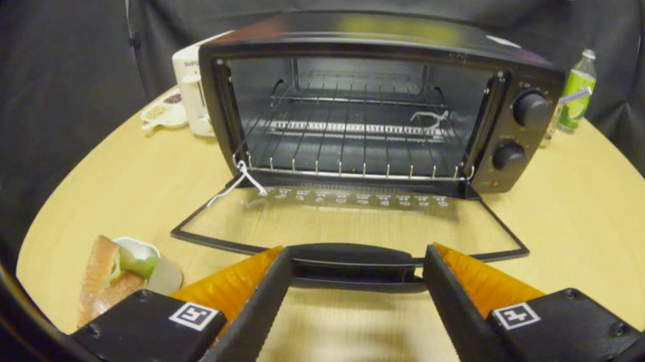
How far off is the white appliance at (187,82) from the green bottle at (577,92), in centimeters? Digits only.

57.4

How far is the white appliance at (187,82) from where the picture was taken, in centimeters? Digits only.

30.5

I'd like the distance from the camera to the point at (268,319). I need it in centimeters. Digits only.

10.3

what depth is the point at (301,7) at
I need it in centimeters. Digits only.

52.9

